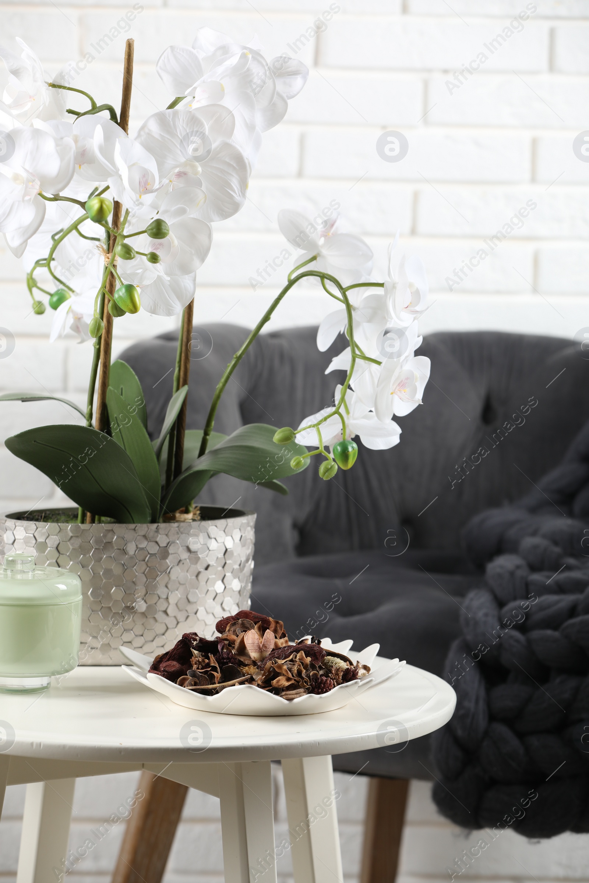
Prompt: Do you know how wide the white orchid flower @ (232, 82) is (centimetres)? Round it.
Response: 11

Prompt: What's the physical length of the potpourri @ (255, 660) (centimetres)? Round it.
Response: 17

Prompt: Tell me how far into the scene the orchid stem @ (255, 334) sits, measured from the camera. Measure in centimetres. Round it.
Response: 111

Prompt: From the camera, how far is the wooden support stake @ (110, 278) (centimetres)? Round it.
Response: 106

